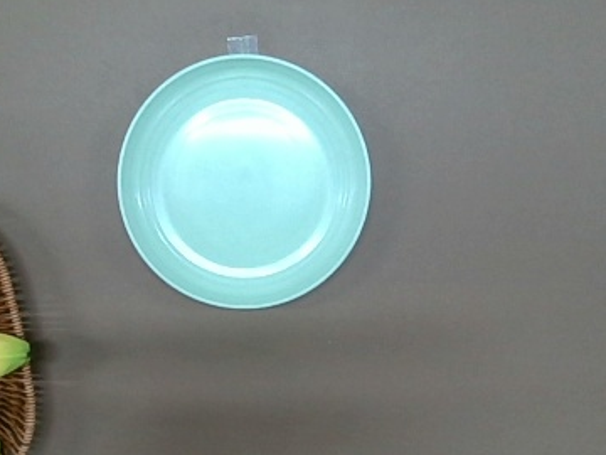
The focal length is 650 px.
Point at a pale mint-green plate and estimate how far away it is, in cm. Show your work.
Pixel: (243, 159)
Edge pixels: (244, 54), (244, 307)
Span in the image = 307 − 54 = 253 px
Physical span ≈ 19.7 cm
Depth = focal length × physical span ÷ span in the image = 650 × 19.7 ÷ 253 = 50.6 cm
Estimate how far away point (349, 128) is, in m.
0.503
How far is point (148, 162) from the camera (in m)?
0.517
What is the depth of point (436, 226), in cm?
53.5
